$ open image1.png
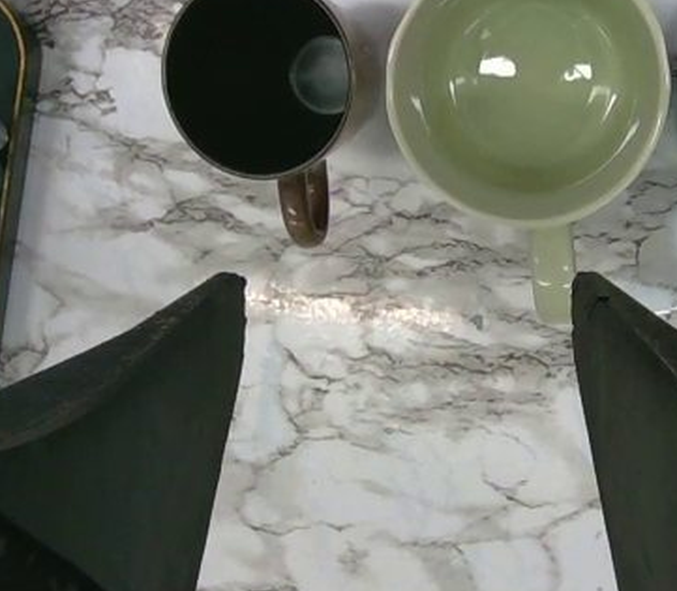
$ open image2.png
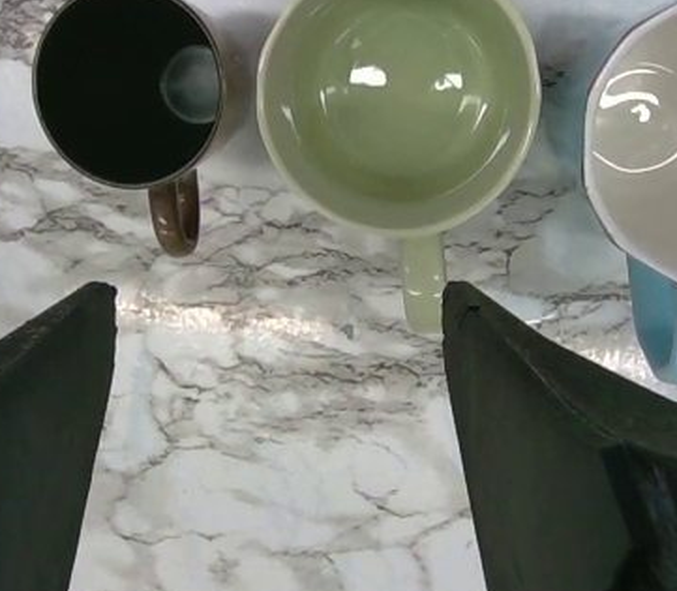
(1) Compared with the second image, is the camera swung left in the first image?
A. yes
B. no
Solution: A. yes
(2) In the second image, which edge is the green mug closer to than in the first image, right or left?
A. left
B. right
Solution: A. left
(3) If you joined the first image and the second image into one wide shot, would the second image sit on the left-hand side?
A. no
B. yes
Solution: A. no
